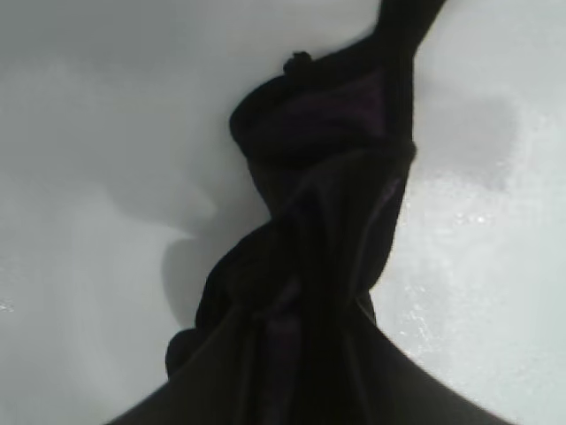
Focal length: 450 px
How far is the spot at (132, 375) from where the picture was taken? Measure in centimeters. 18.3
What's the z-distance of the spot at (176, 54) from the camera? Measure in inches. 5.2
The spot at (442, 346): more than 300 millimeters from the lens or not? no
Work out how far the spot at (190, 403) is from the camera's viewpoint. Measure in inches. 2.7
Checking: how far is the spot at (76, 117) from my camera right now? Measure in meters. 0.144
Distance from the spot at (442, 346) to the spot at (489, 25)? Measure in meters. 0.105
